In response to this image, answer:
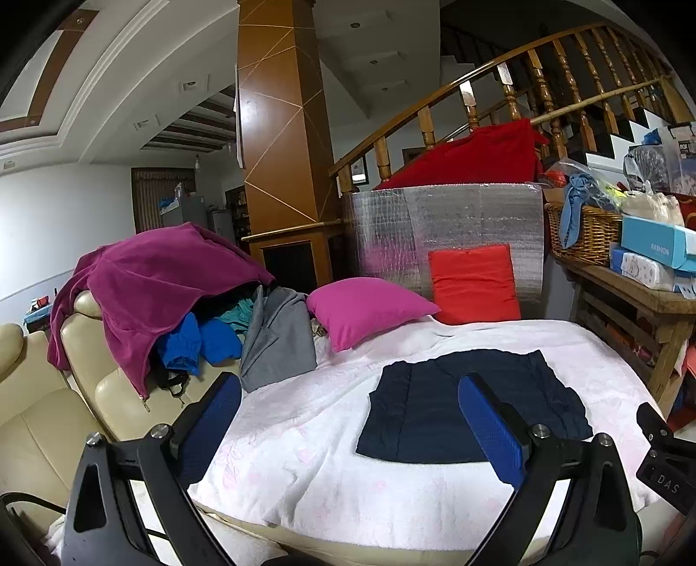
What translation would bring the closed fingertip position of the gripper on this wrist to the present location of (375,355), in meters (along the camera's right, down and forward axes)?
(0.096, 0.154, 0.760)

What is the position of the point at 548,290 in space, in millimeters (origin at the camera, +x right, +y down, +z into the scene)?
(1060, -46, 1113)

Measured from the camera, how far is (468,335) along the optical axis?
0.891 meters

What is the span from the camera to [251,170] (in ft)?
3.790

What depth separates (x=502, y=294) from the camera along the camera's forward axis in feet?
3.355

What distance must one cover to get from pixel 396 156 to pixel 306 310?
13.405 feet

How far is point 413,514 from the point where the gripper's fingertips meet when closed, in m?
0.401

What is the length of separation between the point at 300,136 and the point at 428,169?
2.021 feet

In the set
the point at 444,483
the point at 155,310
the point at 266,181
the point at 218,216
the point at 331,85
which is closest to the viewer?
the point at 444,483

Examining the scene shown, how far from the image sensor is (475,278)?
1090 mm

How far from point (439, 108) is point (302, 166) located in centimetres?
380.4

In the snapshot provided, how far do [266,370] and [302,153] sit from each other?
3.016 ft

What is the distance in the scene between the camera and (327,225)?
46.88 inches

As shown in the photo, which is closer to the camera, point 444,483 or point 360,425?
point 444,483

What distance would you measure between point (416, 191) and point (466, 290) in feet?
1.673

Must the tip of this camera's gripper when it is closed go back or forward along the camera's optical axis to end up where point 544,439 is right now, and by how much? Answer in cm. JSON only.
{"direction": "back", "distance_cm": 7.1}

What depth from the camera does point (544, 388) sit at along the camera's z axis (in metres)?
0.461

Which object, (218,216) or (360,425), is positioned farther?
(218,216)

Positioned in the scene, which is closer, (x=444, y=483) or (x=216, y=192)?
(x=444, y=483)

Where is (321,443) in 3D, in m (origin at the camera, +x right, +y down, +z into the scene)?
(-0.056, 0.312, 0.521)

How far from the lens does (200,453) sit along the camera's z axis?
72mm

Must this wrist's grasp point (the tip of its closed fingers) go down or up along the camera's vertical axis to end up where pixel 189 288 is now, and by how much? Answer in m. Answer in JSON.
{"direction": "up", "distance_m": 0.063}

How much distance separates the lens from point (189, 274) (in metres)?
0.705

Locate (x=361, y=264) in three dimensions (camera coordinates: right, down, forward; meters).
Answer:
(0.076, -0.177, 1.369)

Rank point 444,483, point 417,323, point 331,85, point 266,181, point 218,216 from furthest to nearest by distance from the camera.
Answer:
point 218,216 > point 331,85 > point 266,181 > point 417,323 > point 444,483

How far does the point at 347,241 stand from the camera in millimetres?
1341

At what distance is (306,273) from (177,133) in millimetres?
3966
